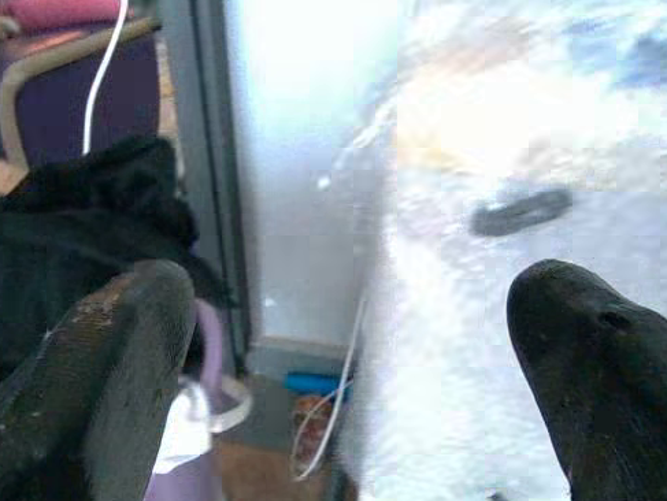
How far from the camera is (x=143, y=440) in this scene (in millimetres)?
77

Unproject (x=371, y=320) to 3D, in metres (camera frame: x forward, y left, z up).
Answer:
(0.366, -0.025, -0.046)

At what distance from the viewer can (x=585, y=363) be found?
7.8 cm

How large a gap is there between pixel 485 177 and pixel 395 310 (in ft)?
0.327

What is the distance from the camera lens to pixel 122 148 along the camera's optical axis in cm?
28.0

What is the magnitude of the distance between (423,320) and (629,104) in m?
0.151

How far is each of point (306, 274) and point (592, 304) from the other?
2.836 feet

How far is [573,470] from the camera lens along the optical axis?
0.085m

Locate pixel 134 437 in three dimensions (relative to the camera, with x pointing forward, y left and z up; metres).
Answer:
(0.073, 0.027, -0.025)

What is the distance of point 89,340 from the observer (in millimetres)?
68

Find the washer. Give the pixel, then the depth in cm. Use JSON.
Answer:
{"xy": [521, 214], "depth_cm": 28.1}

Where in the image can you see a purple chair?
(22, 80)

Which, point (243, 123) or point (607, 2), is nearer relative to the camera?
point (607, 2)

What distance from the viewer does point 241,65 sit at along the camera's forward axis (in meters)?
0.795

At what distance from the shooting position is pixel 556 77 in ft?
0.882

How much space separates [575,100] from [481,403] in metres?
0.178

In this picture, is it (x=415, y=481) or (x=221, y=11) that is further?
(x=221, y=11)

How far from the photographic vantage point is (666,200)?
257 millimetres

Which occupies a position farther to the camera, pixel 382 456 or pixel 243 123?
pixel 243 123
